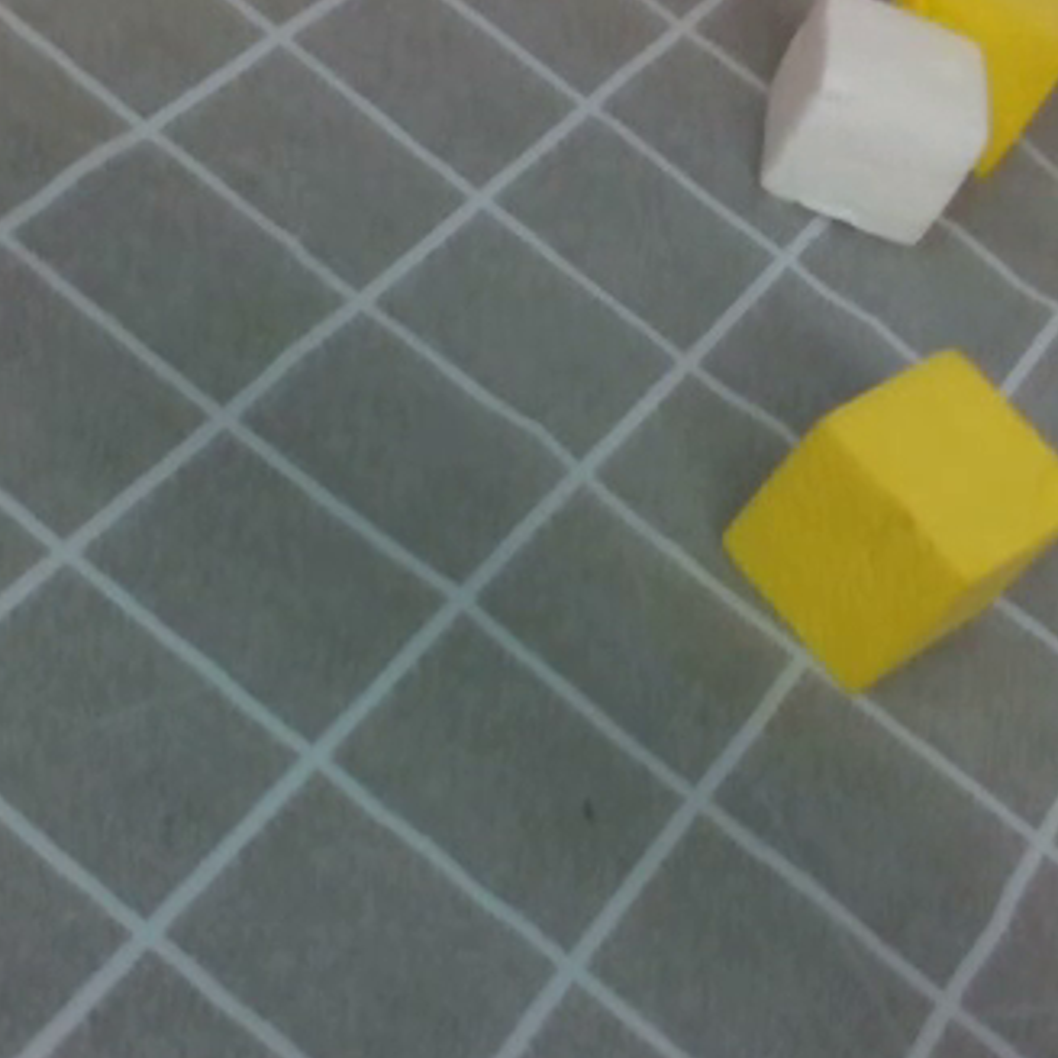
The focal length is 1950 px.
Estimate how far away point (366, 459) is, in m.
0.320
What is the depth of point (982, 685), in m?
0.339
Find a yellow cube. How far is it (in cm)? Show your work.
Pixel: (924, 491)
Endpoints: (787, 622), (1014, 411)
Apparent span = sqrt((1014 - 787)**2 + (622 - 411)**2) = 310 px
Physical span ~ 4.9 cm
Depth = focal length * physical span / apparent span = 1950 * 4.9 / 310 = 30.8 cm
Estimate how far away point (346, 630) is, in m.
0.302
